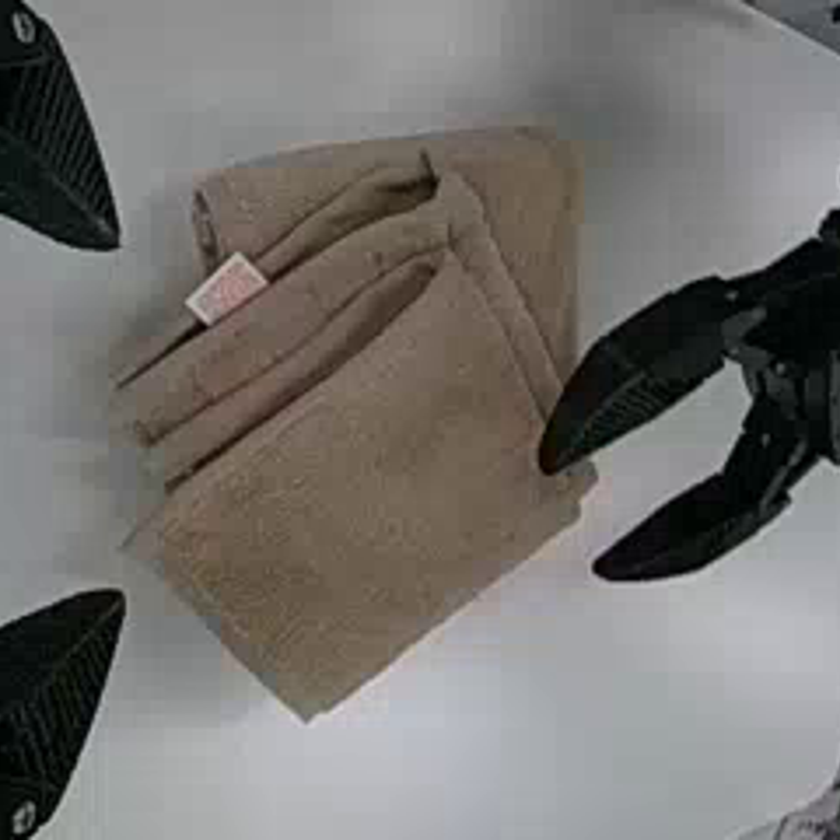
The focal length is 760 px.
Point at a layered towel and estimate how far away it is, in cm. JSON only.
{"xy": [362, 435], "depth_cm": 30.5}
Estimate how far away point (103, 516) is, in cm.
29.8
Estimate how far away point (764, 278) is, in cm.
28.6
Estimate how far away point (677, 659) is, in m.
0.53
